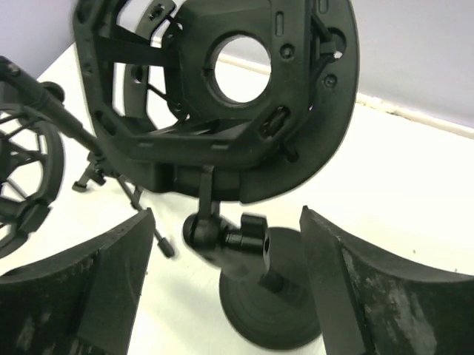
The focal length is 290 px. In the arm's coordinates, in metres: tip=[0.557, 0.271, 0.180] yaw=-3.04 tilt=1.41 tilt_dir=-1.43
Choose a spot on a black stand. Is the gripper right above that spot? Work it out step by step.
Black stand: pixel (267, 302)
Spot straight below the gripper: (227, 217)
Gap right in the picture ≈ -0.003 m
Gap up in the picture ≈ -0.023 m
Picture right, in the arm's axes = (cos(yaw), sin(yaw)) = (cos(-3.04), sin(-3.04)) = (-0.995, -0.101)
Picture up, in the arm's axes = (-sin(yaw), cos(yaw)) = (0.101, -0.995)
Move = gap right × picture right + gap up × picture up = -0.003 × (-0.995, -0.101) + (-0.023) × (0.101, -0.995) = (0.001, 0.023) m
Goal = tip + move = (0.557, 0.271) + (0.001, 0.023) = (0.558, 0.294) m
Length of the move = √(0.001² + 0.023²) = 0.023 m
Lined up (within 0.02 m)? 0.023 ≥ 0.02, so no
